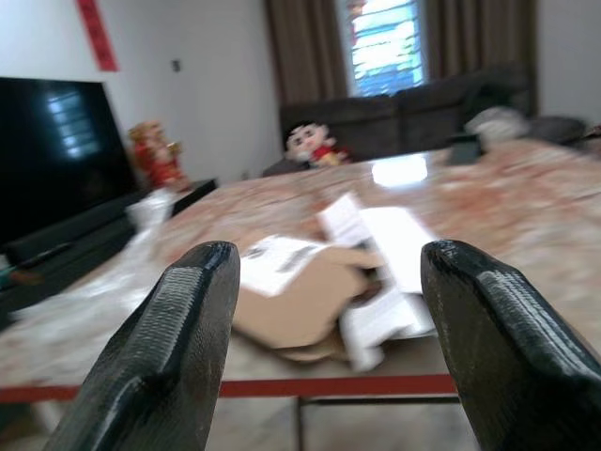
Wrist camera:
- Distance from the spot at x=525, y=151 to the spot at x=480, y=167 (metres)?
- 0.150 m
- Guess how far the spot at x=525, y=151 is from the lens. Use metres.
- 0.863 m
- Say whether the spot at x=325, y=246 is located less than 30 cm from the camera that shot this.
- No
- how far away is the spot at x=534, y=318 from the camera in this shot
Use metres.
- 0.061 m
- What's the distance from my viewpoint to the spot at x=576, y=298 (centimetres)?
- 32.8 cm
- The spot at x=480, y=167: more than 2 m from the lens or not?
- No
